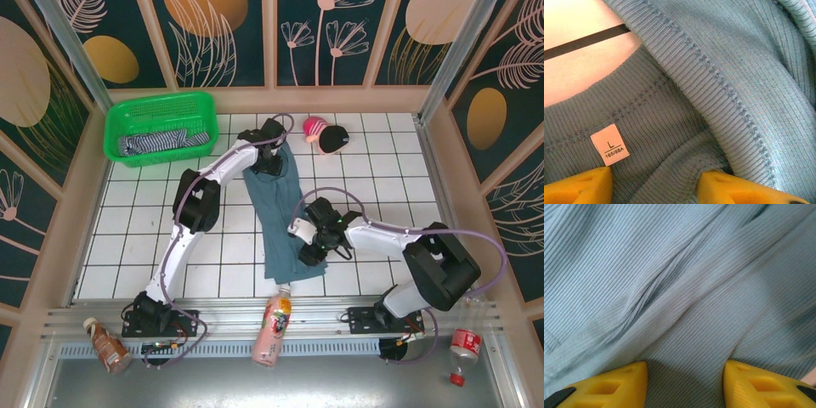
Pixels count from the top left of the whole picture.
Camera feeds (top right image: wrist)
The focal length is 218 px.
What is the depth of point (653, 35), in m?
0.08
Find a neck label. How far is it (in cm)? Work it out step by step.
Location: (610, 144)
Edge pixels: (602, 130), (617, 161)
Size in pixels = sqrt((617 - 602)^2 + (161 - 130)^2) = 34 px
True size: about 1.4 cm
Depth = focal length * true size / size in pixels = 218 * 1.4 / 34 = 9.0 cm
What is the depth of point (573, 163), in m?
0.09
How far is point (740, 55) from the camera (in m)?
0.08
